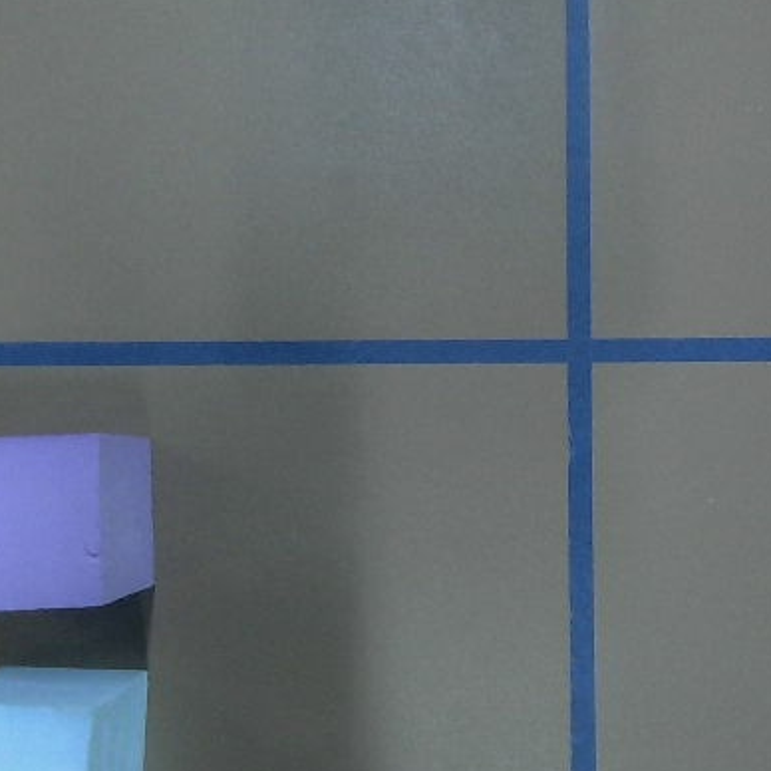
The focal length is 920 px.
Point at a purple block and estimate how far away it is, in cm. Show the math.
Location: (38, 521)
Edges: (39, 438), (39, 609)
Apparent span = 609 − 438 = 171 px
Actual span ≈ 5.9 cm
Depth = focal length × actual span ÷ apparent span = 920 × 5.9 ÷ 171 = 31.7 cm
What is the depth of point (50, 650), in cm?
37.6
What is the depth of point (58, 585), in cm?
31.8
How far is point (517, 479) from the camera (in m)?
0.382
